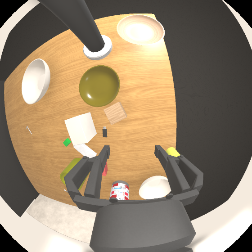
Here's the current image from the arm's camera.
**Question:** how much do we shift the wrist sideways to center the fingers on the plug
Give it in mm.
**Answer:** Roughly 73 millimeters left for the plug.

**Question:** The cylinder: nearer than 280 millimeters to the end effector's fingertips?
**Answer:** Yes.

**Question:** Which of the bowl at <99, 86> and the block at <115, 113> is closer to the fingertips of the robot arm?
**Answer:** The closer one is the block.

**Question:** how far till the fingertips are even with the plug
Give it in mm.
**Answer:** Something like 149 millimeters.

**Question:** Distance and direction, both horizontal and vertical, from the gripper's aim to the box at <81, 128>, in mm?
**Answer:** I'd say 115 millimeters left and 9 millimeters up.

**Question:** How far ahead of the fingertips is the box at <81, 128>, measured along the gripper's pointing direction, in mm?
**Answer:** Looks like 81 millimeters.

